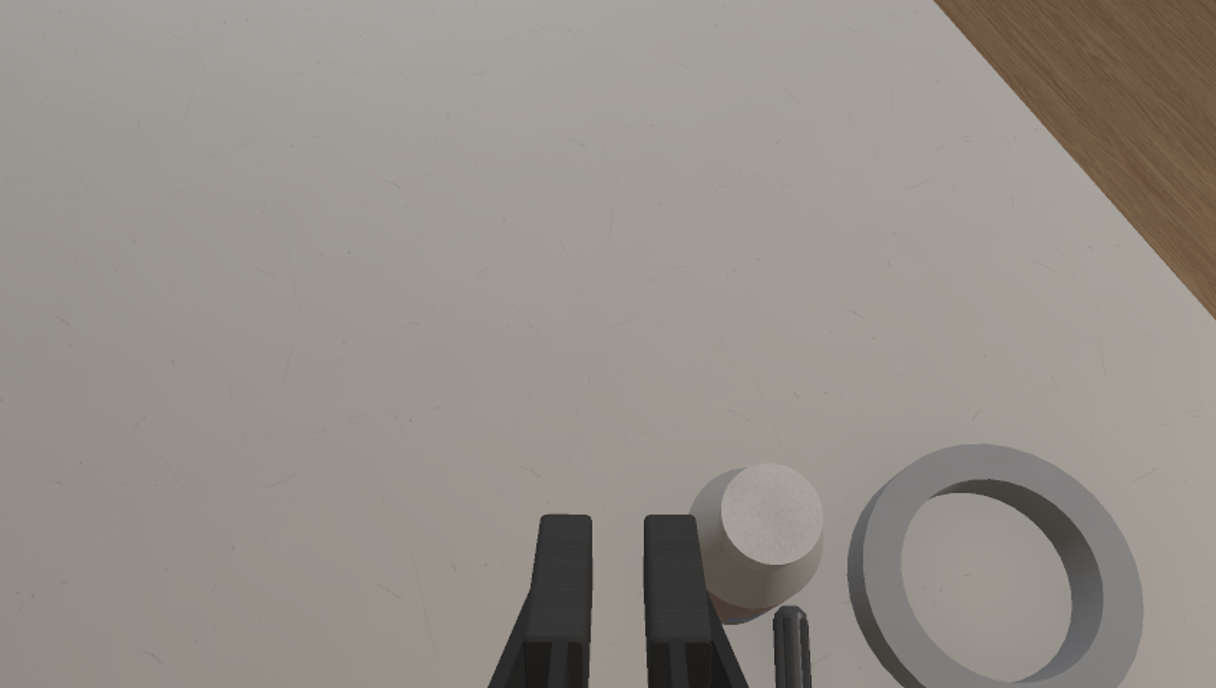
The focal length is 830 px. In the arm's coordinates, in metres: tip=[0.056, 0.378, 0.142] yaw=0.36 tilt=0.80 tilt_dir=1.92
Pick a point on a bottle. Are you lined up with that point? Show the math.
Bottle: at (757, 539)
Going straight down, the gripper lands at: (617, 638)
Offset right in the picture ≈ 0.042 m
Offset up in the picture ≈ 0.020 m
Picture right, in the arm's axes = (cos(yaw), sin(yaw)) = (cos(0.36), sin(0.36)) = (0.936, 0.352)
Picture up, in the arm's axes = (-sin(yaw), cos(yaw)) = (-0.352, 0.936)
Move = offset right × picture right + offset up × picture up = 0.042 × (0.936, 0.352) + 0.020 × (-0.352, 0.936) = (0.032, 0.034) m
Goal = tip + move = (0.056, 0.378) + (0.032, 0.034) = (0.088, 0.412) m
Length of the move = √(0.032² + 0.034²) = 0.047 m
Lined up (within 0.02 m)? 0.047 ≥ 0.02, so no
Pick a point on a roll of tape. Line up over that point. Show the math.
Roll of tape: at (1060, 518)
Going straight down, the gripper lands at: (617, 638)
Offset right in the picture ≈ 0.178 m
Offset up in the picture ≈ 0.044 m
Picture right, in the arm's axes = (cos(yaw), sin(yaw)) = (cos(0.36), sin(0.36)) = (0.936, 0.352)
Picture up, in the arm's axes = (-sin(yaw), cos(yaw)) = (-0.352, 0.936)
Move = offset right × picture right + offset up × picture up = 0.178 × (0.936, 0.352) + 0.044 × (-0.352, 0.936) = (0.151, 0.104) m
Goal = tip + move = (0.056, 0.378) + (0.151, 0.104) = (0.207, 0.482) m
Length of the move = √(0.151² + 0.104²) = 0.183 m
Lined up before moving (within 0.02 m)? 0.183 ≥ 0.02, so no
